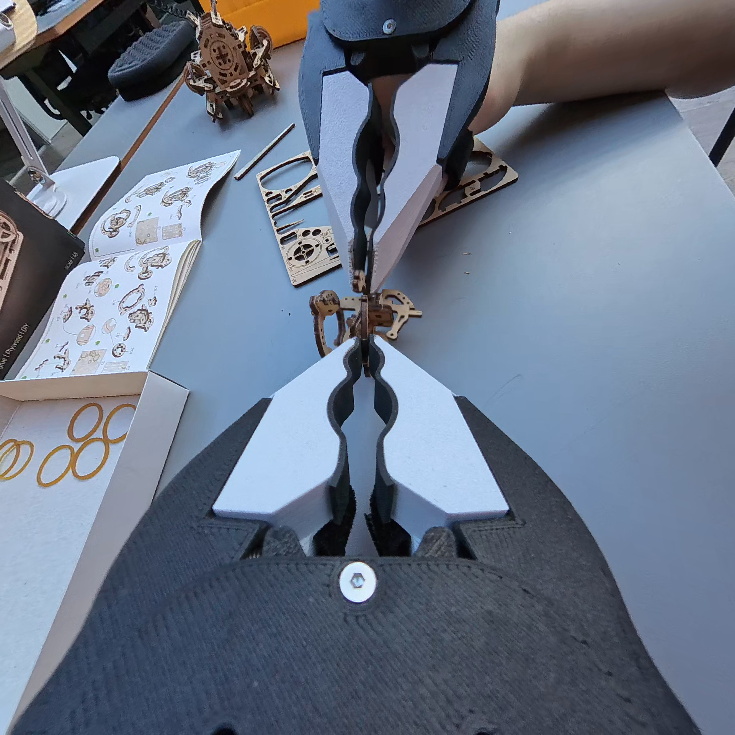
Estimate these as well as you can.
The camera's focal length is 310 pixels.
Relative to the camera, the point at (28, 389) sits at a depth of 22.7 centimeters.
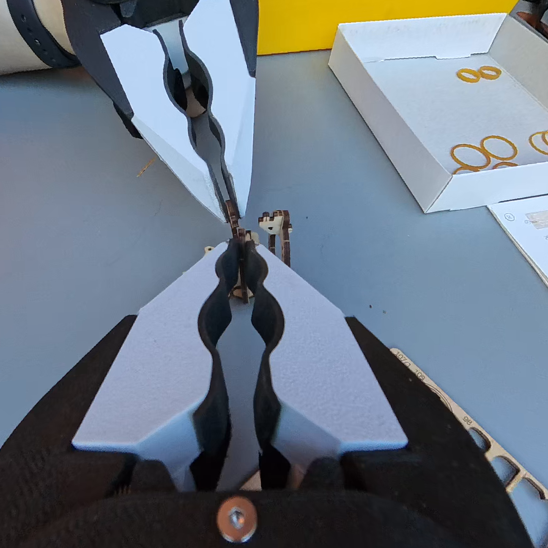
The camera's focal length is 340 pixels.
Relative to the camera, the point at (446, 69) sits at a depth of 34.4 centimeters.
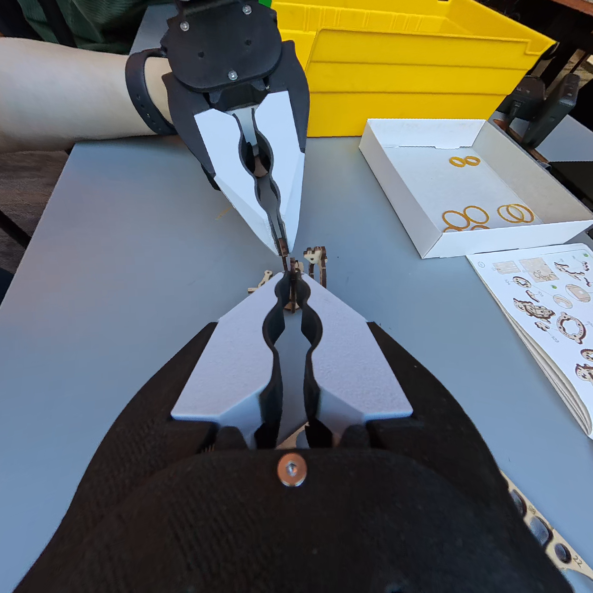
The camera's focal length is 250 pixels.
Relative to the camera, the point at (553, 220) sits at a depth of 26.7 centimeters.
